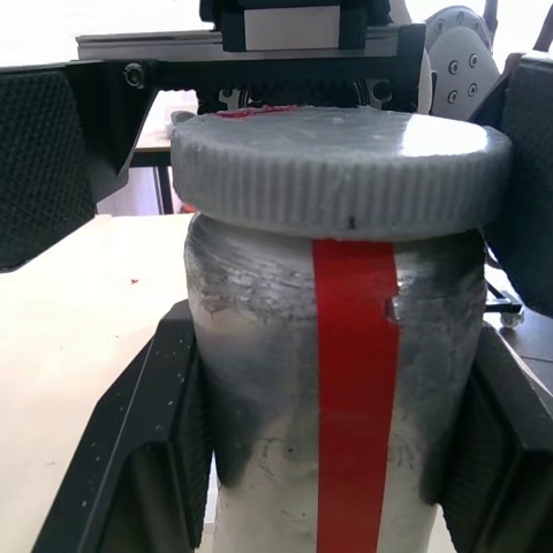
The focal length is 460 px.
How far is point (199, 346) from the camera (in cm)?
7.0
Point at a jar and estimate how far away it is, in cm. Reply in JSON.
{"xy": [340, 404], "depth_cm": 6.0}
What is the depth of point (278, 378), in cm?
6.0
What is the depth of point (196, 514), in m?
0.069
